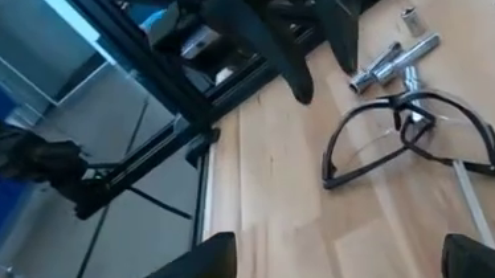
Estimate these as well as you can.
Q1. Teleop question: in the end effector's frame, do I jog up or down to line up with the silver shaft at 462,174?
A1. Shift down.

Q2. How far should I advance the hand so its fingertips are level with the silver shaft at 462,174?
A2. About 17.2 cm along the axis.

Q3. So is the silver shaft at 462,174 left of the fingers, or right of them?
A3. That's right.

